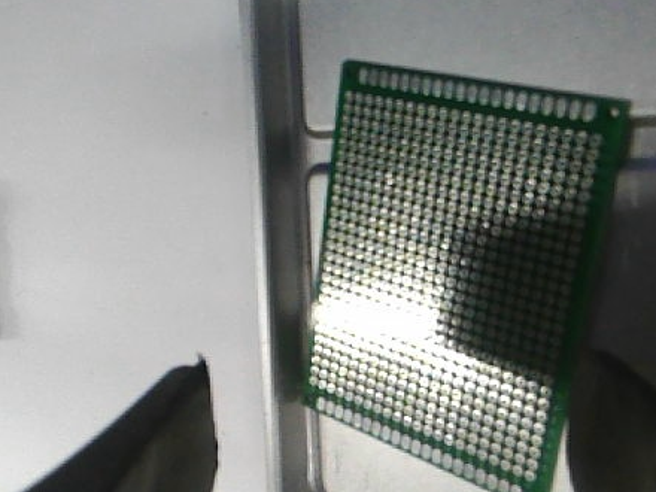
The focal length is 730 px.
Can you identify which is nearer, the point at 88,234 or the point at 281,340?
the point at 281,340

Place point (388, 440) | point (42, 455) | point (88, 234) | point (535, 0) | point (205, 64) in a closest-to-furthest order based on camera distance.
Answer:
1. point (535, 0)
2. point (388, 440)
3. point (205, 64)
4. point (88, 234)
5. point (42, 455)

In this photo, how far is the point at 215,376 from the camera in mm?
197

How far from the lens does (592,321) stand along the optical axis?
0.431ft

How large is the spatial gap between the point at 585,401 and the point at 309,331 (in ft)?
0.255

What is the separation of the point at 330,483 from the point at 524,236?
0.256 feet

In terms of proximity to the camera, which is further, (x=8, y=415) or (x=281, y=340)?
(x=8, y=415)

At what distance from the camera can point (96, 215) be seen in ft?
0.709

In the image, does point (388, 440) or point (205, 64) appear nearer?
point (388, 440)

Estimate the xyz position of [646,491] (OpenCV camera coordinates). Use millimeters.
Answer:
(38, 29, 86)

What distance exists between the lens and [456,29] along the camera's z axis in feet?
0.454

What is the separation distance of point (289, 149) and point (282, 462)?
7.3 centimetres

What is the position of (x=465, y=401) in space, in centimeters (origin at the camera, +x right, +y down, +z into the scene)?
(2.8, 3.1, 14.9)

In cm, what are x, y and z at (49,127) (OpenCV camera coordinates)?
(-8.2, -3.5, 22.3)

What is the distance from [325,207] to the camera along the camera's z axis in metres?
0.163

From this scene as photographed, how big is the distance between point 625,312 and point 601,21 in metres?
0.051

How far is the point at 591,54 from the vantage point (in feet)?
0.408

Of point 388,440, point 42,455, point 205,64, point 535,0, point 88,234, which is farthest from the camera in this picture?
point 42,455

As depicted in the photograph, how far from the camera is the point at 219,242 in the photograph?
0.619ft

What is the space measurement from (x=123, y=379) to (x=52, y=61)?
9.4 cm

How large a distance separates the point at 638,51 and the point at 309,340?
0.094 m

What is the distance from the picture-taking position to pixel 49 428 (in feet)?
0.803

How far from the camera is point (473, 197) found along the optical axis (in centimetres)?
14.1
